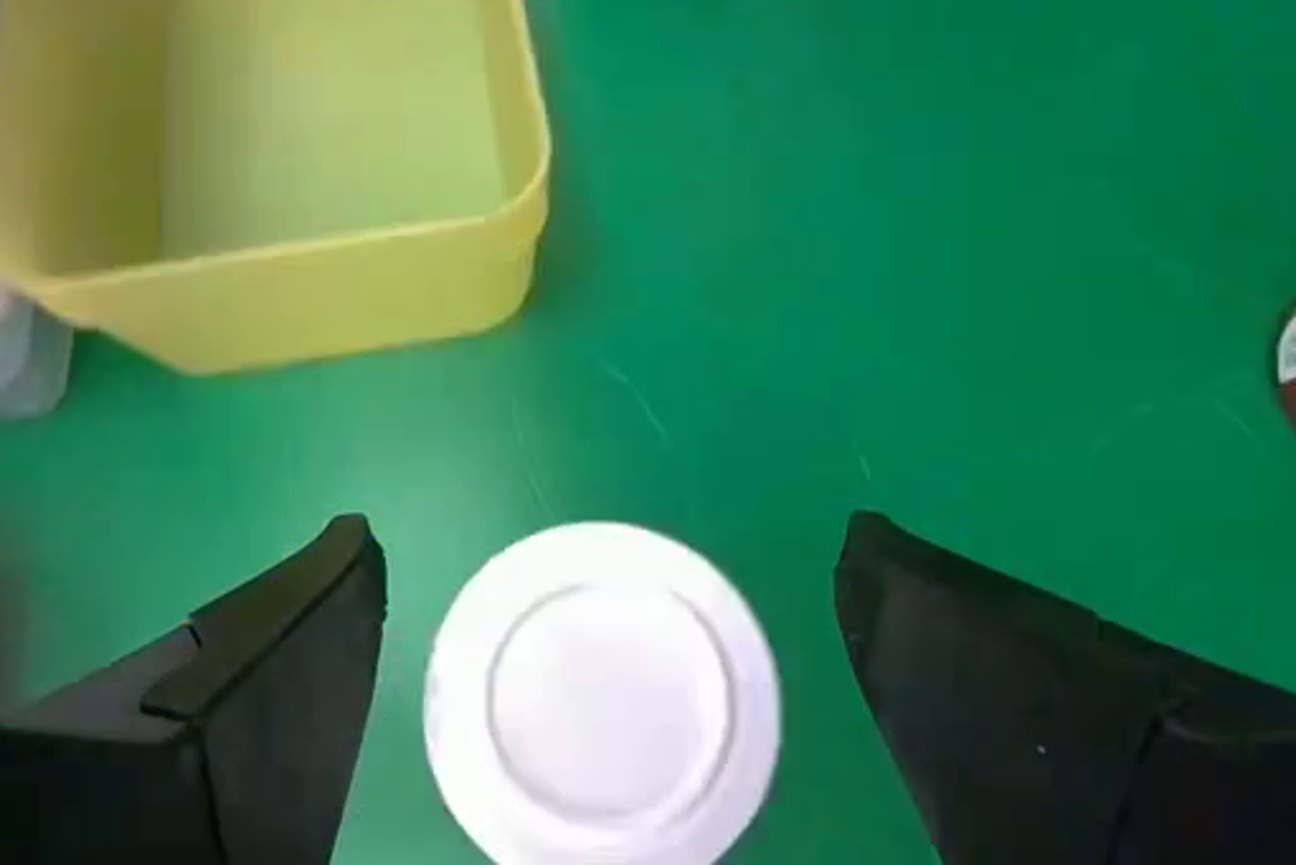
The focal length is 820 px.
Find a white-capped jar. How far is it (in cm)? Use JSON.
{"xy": [599, 696], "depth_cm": 9.4}
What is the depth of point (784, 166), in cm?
24.9
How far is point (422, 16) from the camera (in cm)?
27.3
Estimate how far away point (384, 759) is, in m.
0.197
